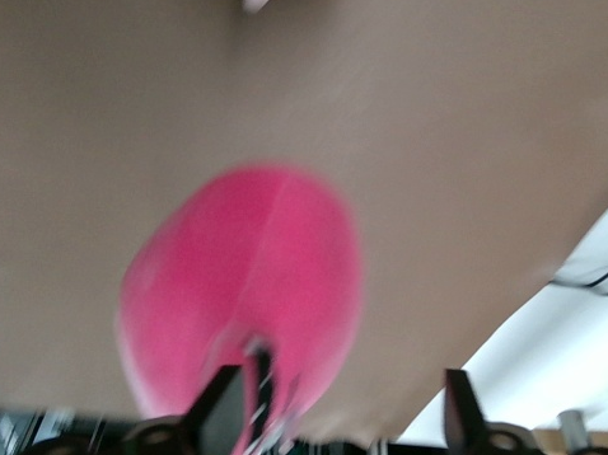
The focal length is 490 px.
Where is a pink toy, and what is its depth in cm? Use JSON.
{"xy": [249, 284], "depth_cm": 21.9}
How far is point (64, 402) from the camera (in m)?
1.059
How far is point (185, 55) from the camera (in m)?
0.492
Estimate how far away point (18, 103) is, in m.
0.520
